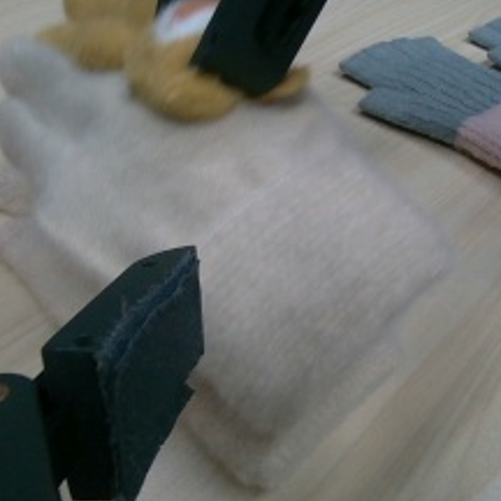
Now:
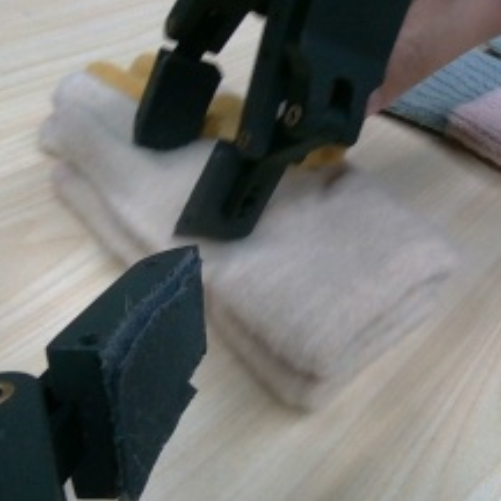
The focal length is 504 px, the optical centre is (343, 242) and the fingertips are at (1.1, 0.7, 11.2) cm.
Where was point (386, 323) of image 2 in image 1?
[393, 320]
